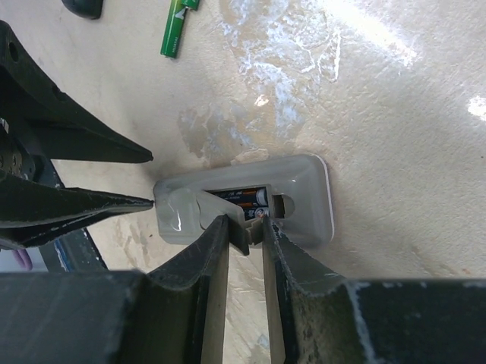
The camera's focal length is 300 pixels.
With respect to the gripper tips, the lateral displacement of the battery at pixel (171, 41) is 5.3 cm left.
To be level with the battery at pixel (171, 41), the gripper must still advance 12.9 cm.
